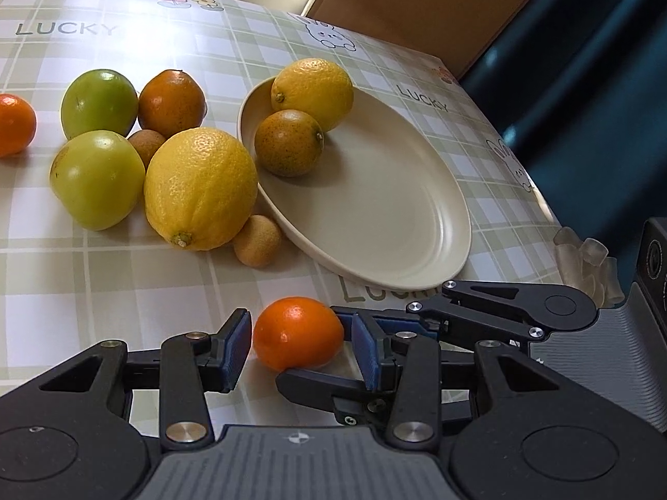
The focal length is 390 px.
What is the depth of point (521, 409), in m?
0.06
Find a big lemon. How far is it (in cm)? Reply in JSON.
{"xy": [201, 188], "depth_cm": 16.0}
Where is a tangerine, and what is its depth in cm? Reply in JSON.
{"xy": [2, 125], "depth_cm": 14.9}
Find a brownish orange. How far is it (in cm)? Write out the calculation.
Position in the image: (288, 142)
Edge pixels: (253, 143), (324, 143)
Size in the image = 324 - 253 = 71 px
Real size ≈ 4.3 cm
Depth = focal length * real size / size in the image = 390 * 4.3 / 71 = 23.6 cm
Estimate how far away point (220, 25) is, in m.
0.34
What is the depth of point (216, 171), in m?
0.16
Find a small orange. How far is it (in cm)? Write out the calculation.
Position in the image: (298, 333)
Edge pixels: (292, 296), (301, 368)
Size in the image = sqrt((301 - 292)^2 + (368 - 296)^2) = 73 px
Real size ≈ 3.1 cm
Depth = focal length * real size / size in the image = 390 * 3.1 / 73 = 16.6 cm
